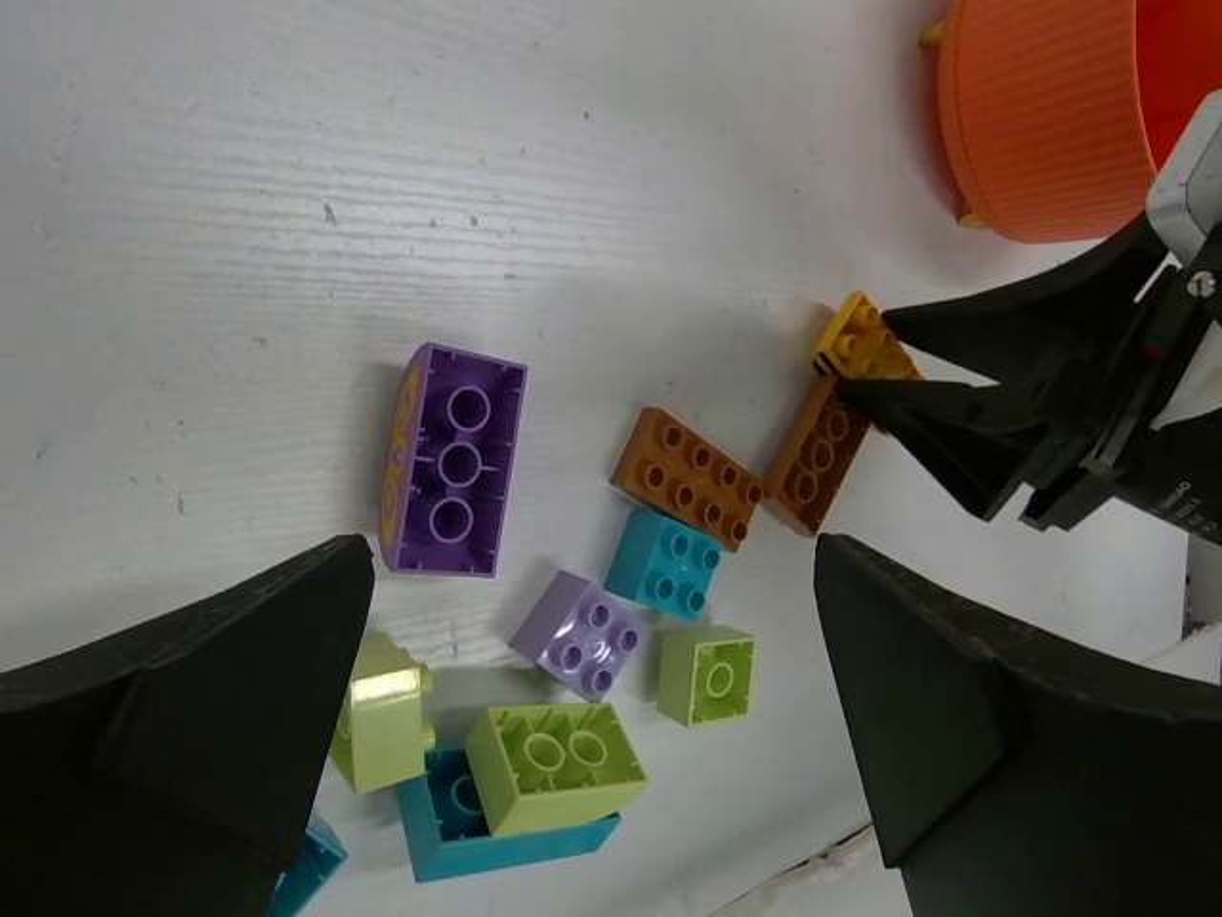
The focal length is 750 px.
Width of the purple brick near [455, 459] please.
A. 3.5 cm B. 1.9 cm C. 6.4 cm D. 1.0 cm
A. 3.5 cm
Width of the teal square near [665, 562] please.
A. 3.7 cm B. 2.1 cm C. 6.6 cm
A. 3.7 cm
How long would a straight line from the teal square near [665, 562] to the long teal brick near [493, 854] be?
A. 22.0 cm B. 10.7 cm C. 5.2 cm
B. 10.7 cm
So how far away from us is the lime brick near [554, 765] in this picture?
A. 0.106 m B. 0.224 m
B. 0.224 m
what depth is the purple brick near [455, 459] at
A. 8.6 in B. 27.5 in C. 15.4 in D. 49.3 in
A. 8.6 in
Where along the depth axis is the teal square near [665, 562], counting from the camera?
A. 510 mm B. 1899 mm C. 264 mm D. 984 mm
C. 264 mm
